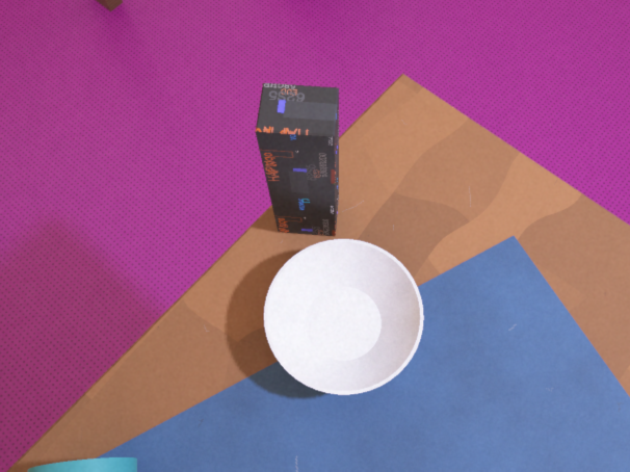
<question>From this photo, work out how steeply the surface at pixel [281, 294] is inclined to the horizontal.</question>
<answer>~48°</answer>
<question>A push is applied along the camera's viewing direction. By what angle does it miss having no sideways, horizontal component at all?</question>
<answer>~23°</answer>
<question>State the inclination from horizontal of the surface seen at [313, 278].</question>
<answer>~45°</answer>
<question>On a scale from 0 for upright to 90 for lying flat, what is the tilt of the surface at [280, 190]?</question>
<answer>~0°</answer>
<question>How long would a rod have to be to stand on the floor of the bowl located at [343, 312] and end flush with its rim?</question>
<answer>~0.021 meters</answer>
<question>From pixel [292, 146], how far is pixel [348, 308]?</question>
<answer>~0.114 meters</answer>
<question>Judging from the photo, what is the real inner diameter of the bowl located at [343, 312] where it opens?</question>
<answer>~0.084 meters</answer>
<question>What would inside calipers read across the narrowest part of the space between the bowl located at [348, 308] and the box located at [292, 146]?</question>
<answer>~0.014 meters</answer>
